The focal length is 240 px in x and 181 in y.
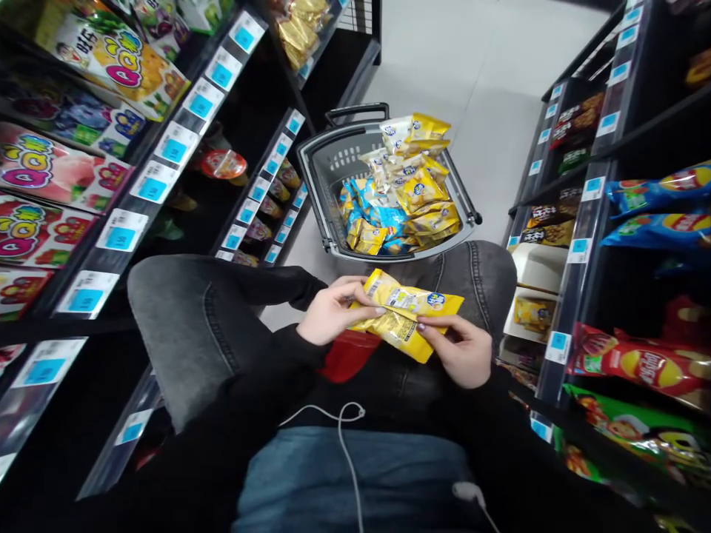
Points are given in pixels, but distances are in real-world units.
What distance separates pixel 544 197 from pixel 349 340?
95.9 centimetres

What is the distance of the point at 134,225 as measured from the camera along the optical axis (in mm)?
413

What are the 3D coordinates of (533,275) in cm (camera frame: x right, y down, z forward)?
(60.9, 4.1, 75.5)

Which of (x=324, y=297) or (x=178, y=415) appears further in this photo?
(x=178, y=415)

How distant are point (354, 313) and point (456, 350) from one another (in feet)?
0.39

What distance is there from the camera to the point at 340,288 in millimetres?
277

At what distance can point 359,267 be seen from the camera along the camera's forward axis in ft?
3.09

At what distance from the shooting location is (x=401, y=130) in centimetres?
56.8

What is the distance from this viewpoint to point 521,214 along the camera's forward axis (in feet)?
2.77

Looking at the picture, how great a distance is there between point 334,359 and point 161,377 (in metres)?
0.23

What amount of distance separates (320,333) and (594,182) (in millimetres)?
769

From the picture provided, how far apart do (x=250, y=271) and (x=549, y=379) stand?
70.6 cm

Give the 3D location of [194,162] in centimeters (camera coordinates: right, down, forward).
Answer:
(-35.1, -30.1, 56.3)

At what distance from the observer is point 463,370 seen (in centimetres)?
23.5

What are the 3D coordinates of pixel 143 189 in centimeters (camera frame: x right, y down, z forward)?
(-32.9, -16.0, 41.1)

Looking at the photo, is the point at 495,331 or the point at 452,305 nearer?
the point at 452,305

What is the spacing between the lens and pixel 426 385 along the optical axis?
0.29 m

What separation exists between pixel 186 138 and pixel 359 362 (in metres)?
0.58

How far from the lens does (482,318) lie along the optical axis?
0.31 metres

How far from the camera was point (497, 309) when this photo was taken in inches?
12.56
